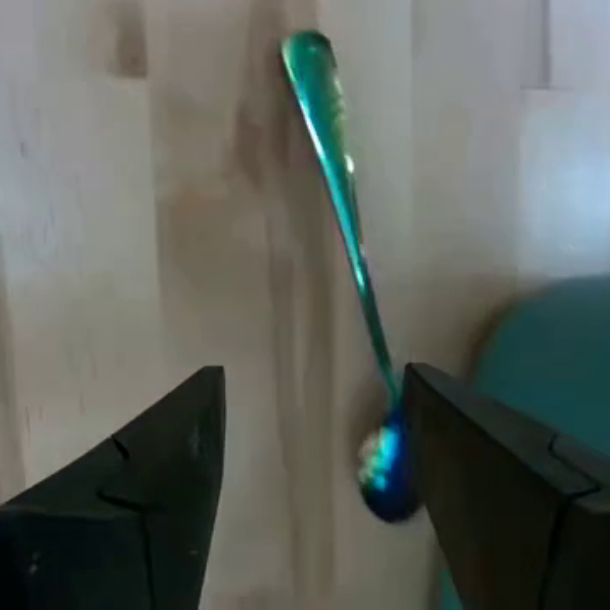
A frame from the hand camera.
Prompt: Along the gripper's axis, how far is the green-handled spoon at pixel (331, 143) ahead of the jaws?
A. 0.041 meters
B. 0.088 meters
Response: B

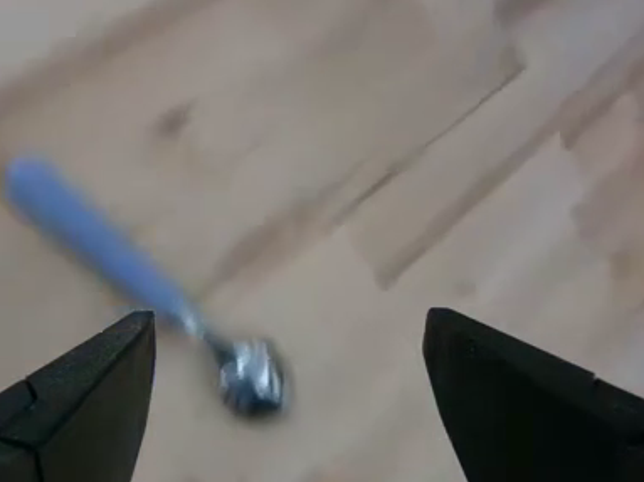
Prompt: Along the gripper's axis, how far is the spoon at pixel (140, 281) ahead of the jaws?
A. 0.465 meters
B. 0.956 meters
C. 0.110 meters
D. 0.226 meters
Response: C

